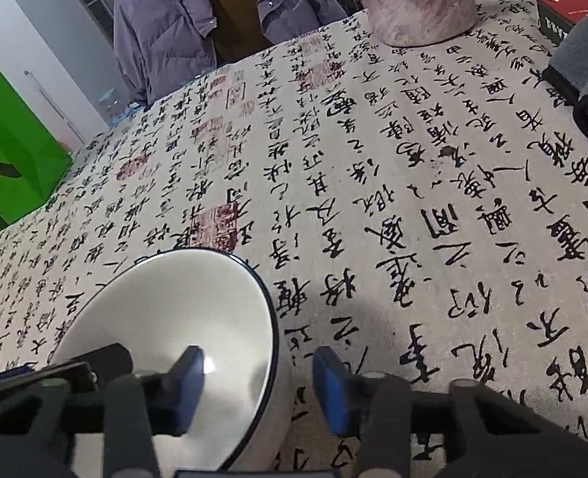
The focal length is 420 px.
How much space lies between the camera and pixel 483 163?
0.220 m

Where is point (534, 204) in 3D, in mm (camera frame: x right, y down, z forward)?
(122, -18, 188)

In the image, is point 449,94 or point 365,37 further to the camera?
point 365,37

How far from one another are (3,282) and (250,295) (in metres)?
0.391

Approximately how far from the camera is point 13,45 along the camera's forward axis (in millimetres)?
2096

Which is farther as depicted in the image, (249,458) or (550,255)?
(550,255)

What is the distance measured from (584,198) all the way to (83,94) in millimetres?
2899

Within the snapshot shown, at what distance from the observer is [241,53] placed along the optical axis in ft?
3.231

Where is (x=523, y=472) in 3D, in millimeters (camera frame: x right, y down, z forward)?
(38, 36, 53)

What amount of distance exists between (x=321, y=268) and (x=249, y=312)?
3.13 inches

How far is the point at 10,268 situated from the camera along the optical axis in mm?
398

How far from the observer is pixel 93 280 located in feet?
0.996

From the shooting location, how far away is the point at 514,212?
0.624 ft

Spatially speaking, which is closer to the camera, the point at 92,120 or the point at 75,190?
the point at 75,190

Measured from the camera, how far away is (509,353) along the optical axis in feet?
0.482

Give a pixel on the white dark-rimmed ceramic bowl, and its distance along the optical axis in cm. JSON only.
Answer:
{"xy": [195, 330], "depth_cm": 16.6}

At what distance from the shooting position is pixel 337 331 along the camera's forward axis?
189 millimetres

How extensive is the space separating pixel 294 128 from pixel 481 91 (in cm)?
14.8
